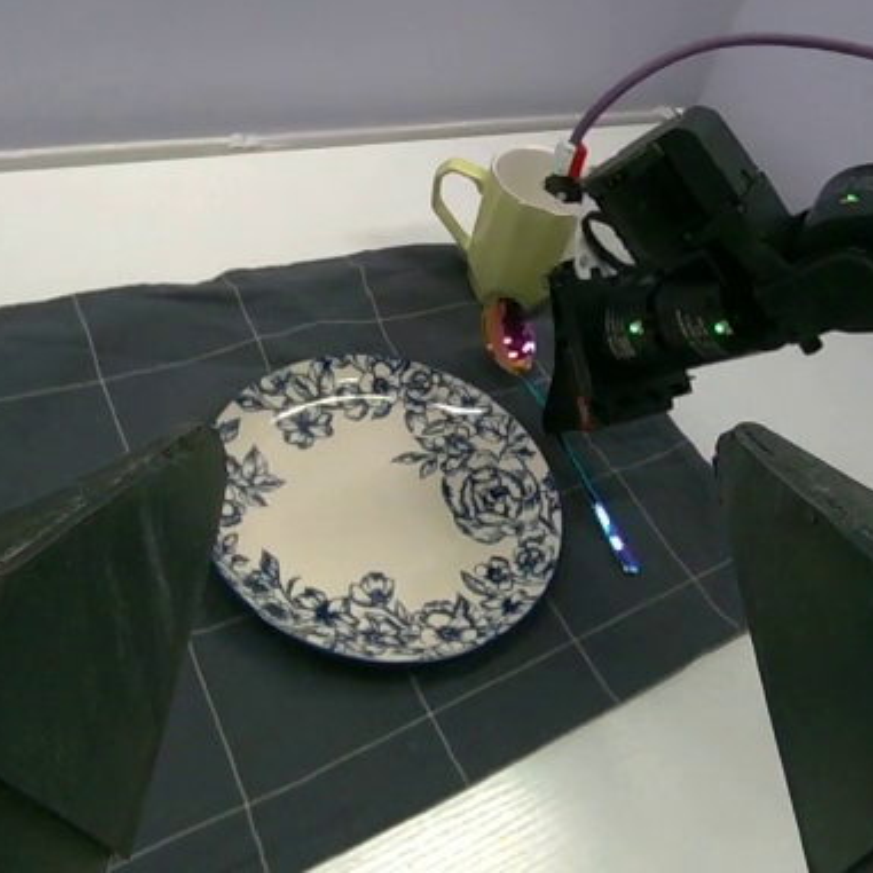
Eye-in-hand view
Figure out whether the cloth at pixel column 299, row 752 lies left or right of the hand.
Left, I think.
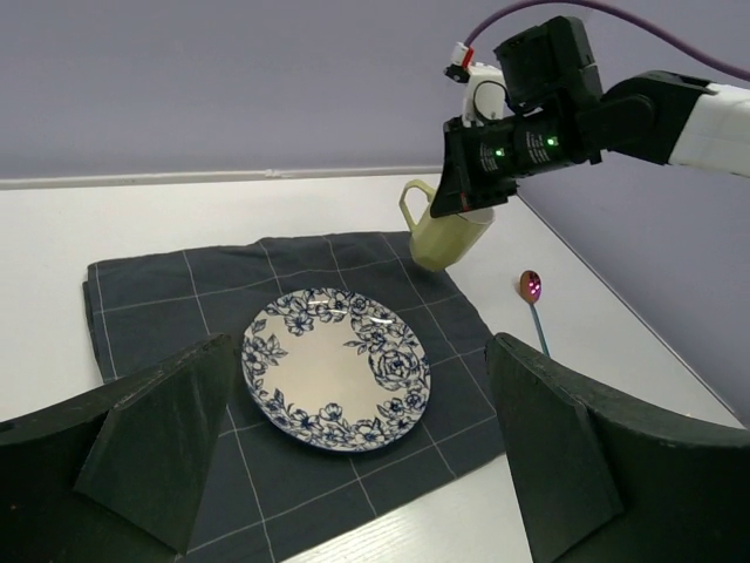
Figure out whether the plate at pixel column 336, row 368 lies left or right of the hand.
Left, I think.
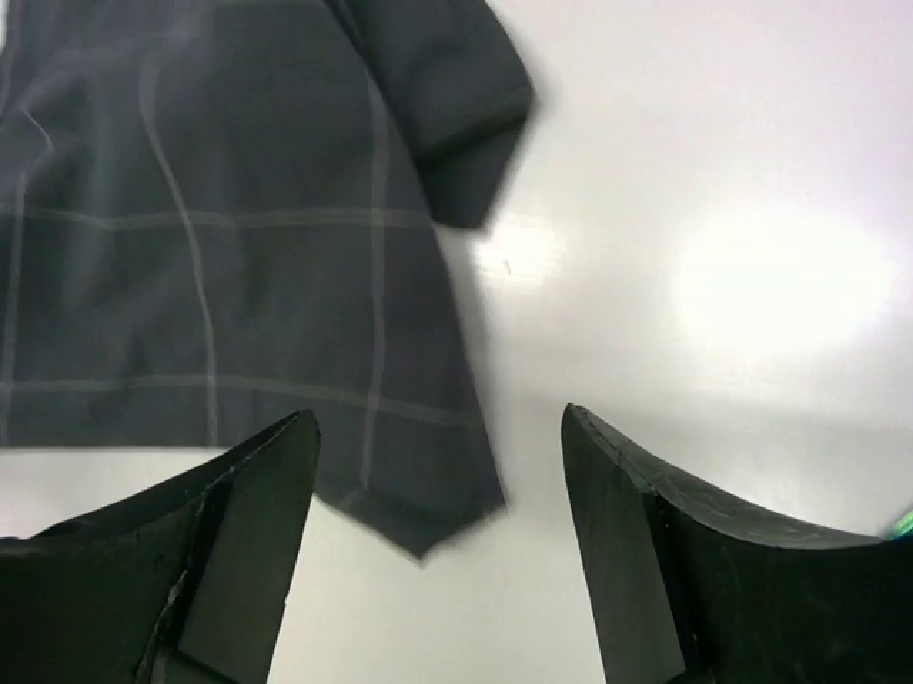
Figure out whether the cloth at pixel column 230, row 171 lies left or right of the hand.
Left, I think.
